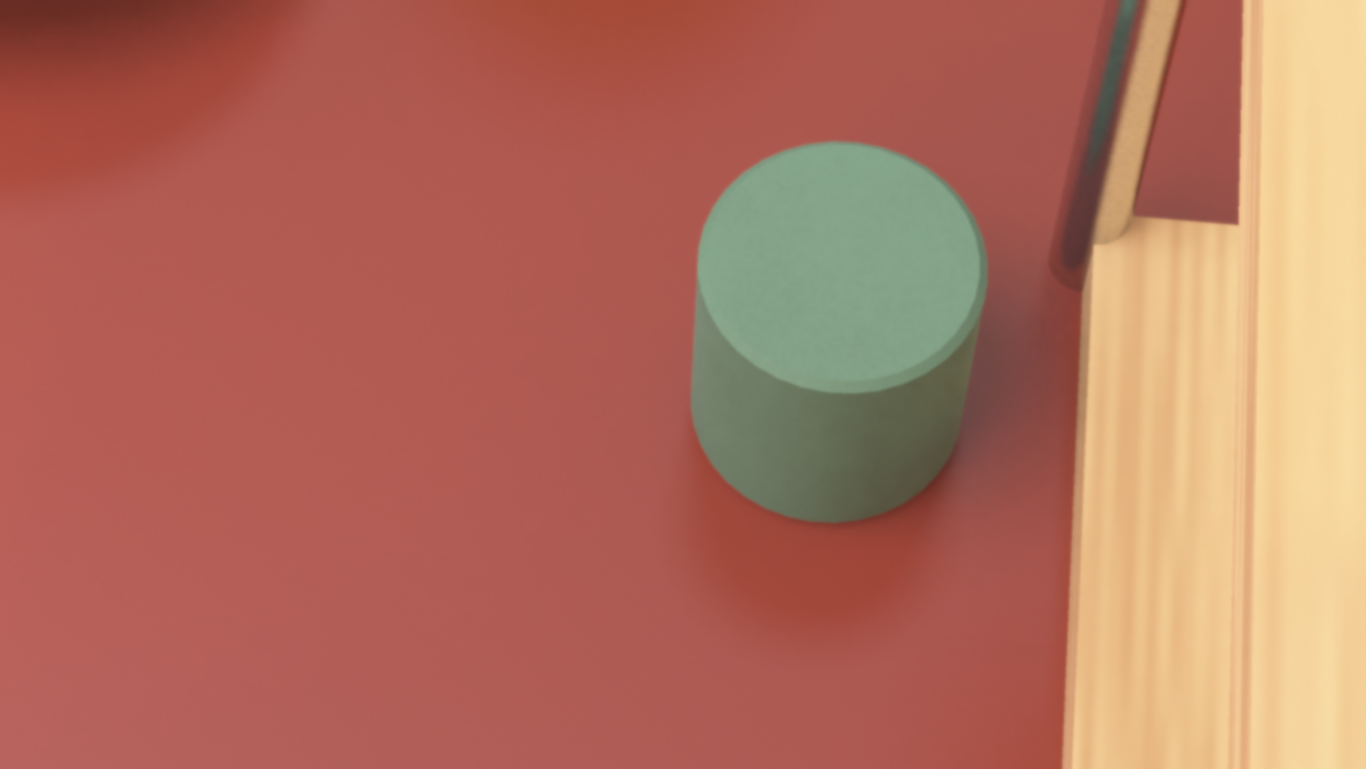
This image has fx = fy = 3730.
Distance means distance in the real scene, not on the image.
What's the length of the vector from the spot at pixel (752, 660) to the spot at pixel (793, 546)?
1.8 cm
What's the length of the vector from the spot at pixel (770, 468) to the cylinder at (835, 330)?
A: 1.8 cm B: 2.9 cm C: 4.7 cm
B: 2.9 cm
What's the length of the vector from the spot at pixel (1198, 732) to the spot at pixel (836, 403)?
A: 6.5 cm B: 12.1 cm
A: 6.5 cm
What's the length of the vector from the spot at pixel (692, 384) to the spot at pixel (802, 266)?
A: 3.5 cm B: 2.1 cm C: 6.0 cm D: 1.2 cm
A: 3.5 cm
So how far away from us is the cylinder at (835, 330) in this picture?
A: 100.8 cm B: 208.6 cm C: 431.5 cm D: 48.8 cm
D: 48.8 cm
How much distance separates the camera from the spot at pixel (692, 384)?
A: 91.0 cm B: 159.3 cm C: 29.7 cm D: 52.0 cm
D: 52.0 cm
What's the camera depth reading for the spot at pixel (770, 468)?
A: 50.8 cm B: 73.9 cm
A: 50.8 cm
